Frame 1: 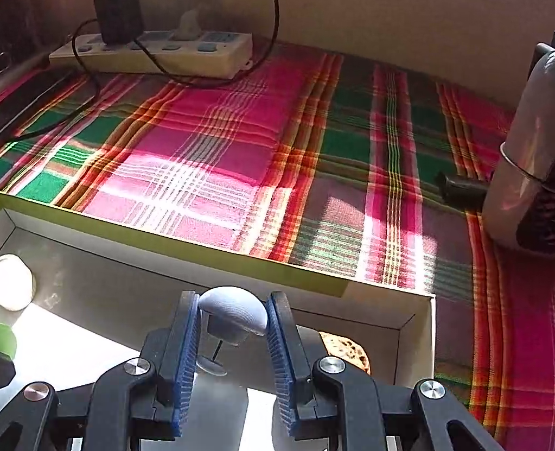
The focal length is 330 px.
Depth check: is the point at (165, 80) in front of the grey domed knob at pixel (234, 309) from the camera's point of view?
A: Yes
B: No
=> B
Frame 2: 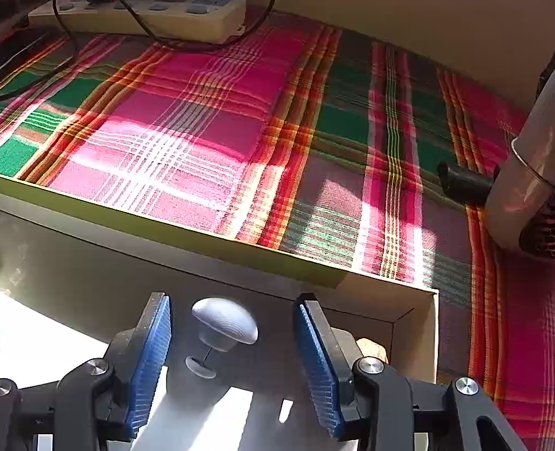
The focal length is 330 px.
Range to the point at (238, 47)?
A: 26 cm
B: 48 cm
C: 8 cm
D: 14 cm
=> A
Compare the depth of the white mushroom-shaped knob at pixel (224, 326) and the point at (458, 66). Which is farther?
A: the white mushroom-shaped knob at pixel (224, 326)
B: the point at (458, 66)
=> B
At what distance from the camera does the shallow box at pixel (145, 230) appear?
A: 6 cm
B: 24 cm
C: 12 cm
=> C
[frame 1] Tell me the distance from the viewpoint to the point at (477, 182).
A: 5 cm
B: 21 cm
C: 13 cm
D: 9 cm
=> B
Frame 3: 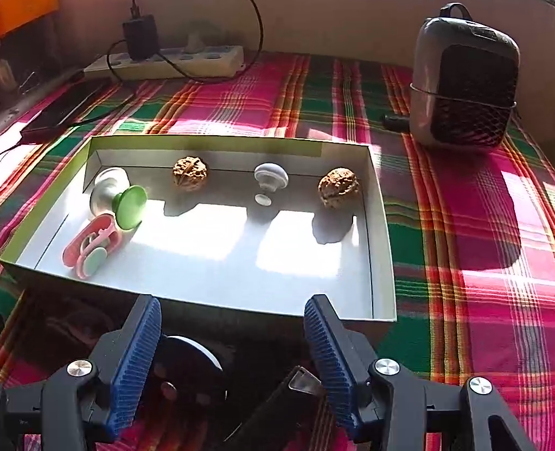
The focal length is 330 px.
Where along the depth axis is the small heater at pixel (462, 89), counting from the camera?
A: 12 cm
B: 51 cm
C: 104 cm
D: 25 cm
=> D
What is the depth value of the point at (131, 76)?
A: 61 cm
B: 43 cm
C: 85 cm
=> B
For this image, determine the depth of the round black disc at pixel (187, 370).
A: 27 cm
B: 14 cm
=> B
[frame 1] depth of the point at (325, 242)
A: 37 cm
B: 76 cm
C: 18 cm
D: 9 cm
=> C
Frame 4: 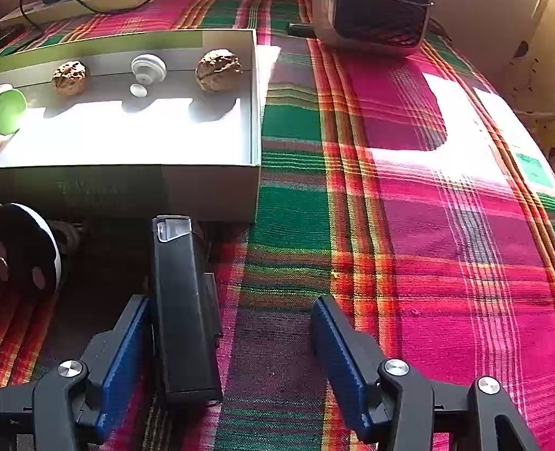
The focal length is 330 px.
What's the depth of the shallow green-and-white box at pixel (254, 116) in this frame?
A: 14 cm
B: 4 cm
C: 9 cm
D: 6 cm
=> A
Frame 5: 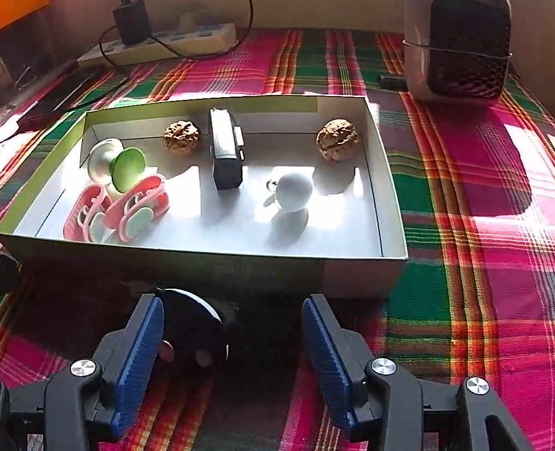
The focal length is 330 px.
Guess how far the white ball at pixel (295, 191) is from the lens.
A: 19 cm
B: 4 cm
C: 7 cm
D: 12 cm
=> A
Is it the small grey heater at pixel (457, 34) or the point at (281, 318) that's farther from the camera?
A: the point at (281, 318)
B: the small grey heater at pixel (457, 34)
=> B
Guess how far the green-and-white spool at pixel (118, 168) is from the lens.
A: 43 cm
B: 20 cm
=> B
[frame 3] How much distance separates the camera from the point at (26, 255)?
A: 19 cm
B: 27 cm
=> A
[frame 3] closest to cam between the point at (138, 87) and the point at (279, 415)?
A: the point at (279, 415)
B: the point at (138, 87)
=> A
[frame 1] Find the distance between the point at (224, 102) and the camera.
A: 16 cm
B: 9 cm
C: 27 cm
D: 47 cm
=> C
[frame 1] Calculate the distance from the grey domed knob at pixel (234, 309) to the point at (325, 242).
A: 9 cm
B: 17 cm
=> A
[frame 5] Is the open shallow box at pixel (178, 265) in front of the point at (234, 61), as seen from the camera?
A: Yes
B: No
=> A
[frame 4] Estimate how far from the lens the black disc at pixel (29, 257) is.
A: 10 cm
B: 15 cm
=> A
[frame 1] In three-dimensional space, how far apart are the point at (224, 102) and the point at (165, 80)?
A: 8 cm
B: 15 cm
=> A
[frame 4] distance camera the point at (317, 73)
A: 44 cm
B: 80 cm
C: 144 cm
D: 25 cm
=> D
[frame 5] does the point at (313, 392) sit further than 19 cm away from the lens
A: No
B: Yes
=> A
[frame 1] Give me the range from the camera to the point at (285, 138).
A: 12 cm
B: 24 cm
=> B
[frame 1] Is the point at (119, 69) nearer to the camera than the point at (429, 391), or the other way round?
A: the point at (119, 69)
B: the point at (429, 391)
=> B
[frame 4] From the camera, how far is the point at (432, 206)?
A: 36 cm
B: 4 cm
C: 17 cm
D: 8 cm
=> C
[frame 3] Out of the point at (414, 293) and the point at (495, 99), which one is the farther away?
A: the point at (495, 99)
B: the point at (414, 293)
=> A
